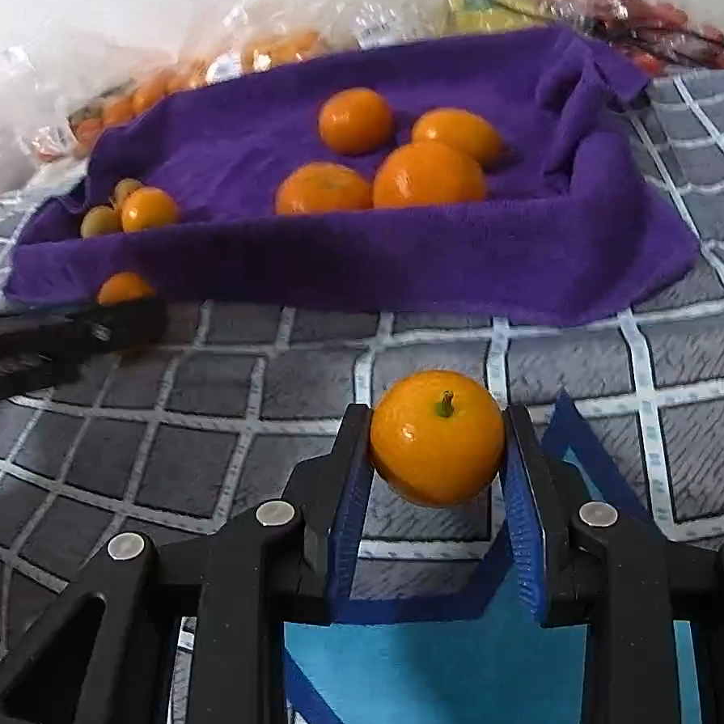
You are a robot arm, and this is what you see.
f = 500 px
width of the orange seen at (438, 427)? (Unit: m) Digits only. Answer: 0.029
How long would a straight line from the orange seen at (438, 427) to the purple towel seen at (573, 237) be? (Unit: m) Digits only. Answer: 0.083
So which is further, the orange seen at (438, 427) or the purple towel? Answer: purple towel
